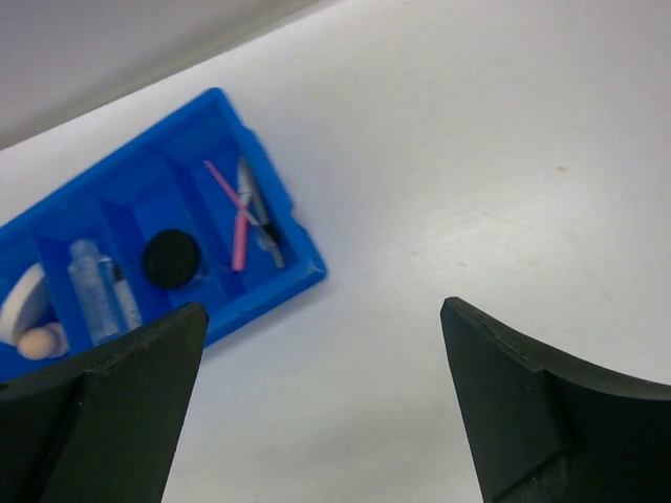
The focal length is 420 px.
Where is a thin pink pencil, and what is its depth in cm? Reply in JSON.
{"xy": [224, 186], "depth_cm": 44.4}
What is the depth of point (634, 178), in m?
0.370
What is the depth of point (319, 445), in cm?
38.9
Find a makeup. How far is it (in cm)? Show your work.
Position in the image: (170, 259)
Edge pixels: (171, 228), (171, 289)
Size in pixels = 289 - 228 = 61 px
Real size ≈ 6.2 cm
Distance from the camera = focal length · real size / size in pixels = 420 · 6.2 / 61 = 42.7 cm
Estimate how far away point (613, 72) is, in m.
0.389
